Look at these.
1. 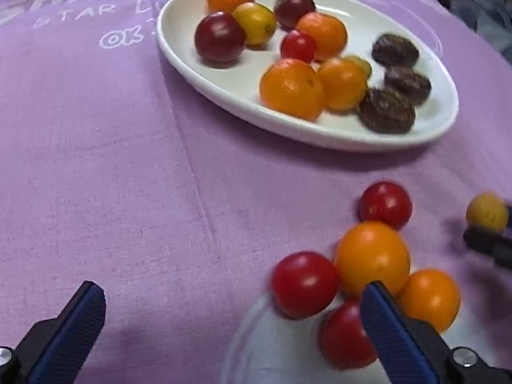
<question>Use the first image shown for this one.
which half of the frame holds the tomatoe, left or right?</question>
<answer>right</answer>
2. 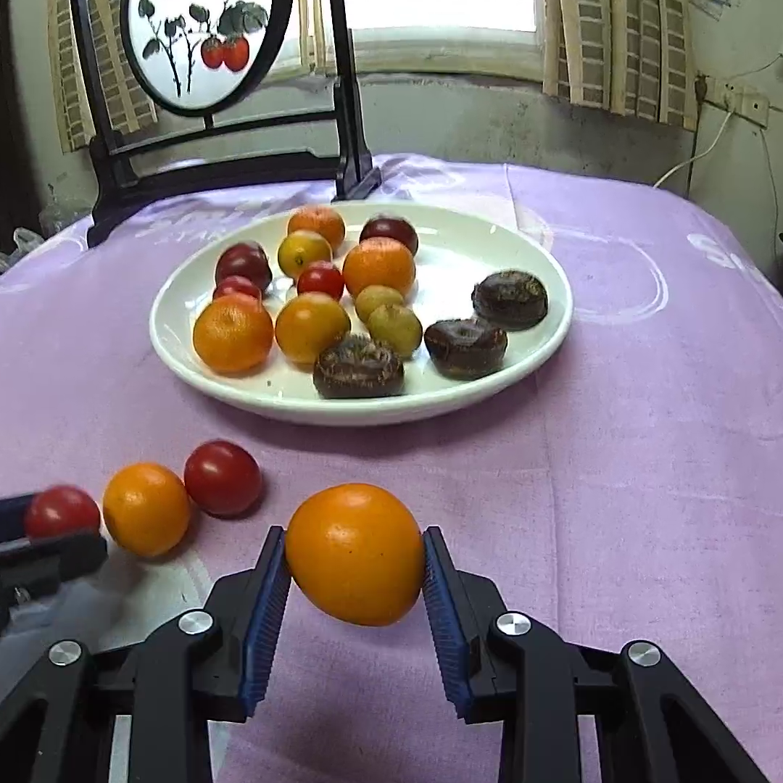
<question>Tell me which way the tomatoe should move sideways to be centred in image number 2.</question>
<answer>right</answer>
